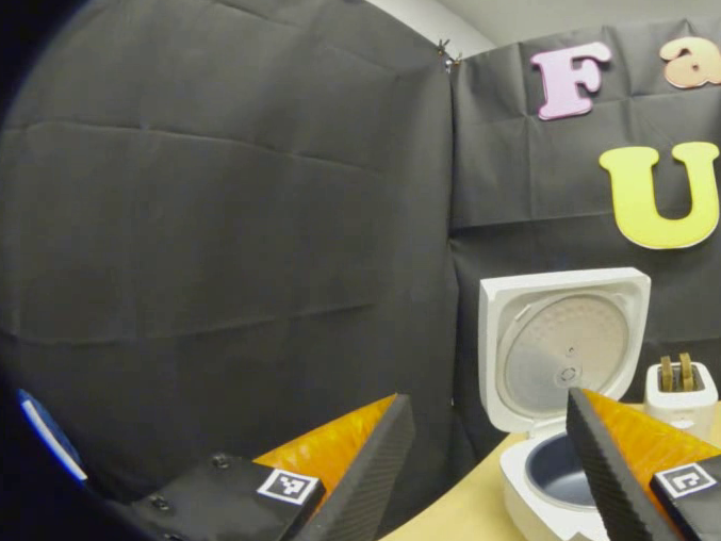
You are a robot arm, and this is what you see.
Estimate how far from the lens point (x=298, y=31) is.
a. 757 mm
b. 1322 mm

a. 757 mm

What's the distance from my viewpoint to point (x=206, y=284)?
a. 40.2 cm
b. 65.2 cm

b. 65.2 cm

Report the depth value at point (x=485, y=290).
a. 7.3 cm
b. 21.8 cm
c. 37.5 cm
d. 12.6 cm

c. 37.5 cm

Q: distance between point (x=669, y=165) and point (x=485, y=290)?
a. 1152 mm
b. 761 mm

b. 761 mm

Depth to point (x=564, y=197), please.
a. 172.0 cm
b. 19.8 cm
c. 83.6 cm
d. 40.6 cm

c. 83.6 cm

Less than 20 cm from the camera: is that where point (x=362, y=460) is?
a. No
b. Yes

b. Yes

